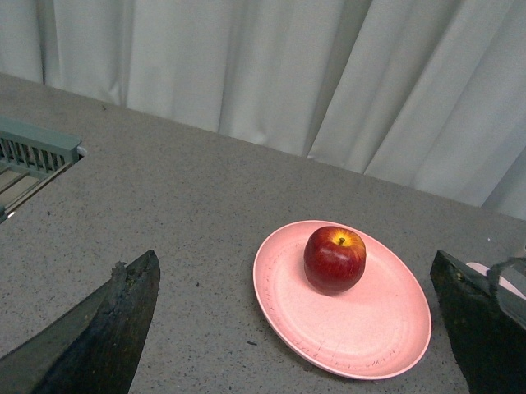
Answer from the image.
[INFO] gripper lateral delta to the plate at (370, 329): right by 119 mm
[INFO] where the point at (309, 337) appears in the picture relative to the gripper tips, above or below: below
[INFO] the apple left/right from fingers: right by 73 mm
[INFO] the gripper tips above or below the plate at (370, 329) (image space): above
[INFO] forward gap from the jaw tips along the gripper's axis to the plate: 182 mm
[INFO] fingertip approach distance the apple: 213 mm
